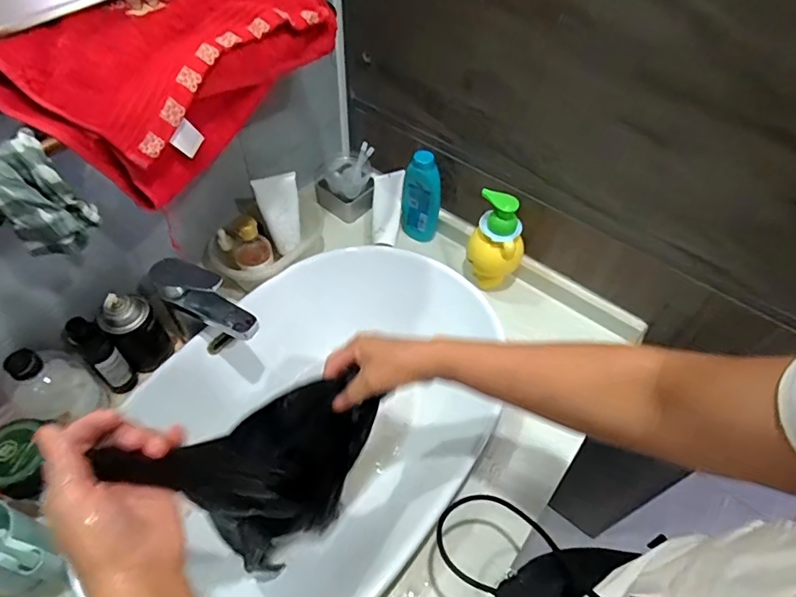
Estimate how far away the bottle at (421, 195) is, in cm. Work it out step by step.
Endpoints: (425, 149), (418, 241)
Actual span ≈ 15.0 cm
Span in pixels = √((425 − 418)² + (241 − 149)²) = 92 px
Focal length ≈ 500 px
Distance = focal length × actual span ÷ span in pixels = 500 × 15.0 ÷ 92 = 81.5 cm
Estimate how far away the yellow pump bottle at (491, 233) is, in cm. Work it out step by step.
Endpoints: (509, 194), (484, 290)
Actual span ≈ 15.2 cm
Span in pixels = √((509 − 484)² + (290 − 194)²) = 99 px
Distance = focal length × actual span ÷ span in pixels = 500 × 15.2 ÷ 99 = 76.8 cm
